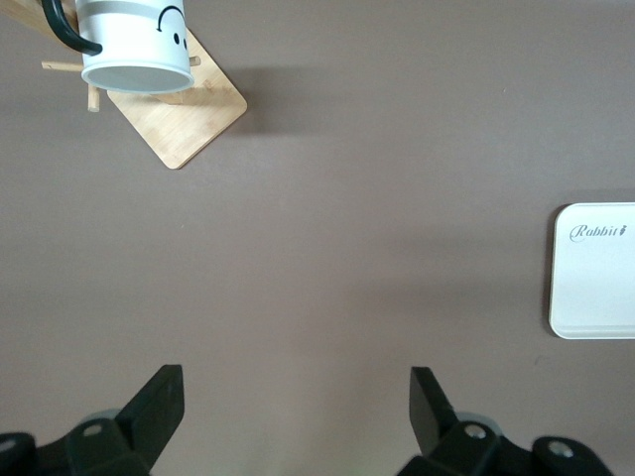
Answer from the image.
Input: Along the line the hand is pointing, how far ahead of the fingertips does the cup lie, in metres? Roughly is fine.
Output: 0.16 m
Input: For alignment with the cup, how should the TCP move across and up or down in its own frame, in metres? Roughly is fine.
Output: 0.14 m to the left, 0.21 m up
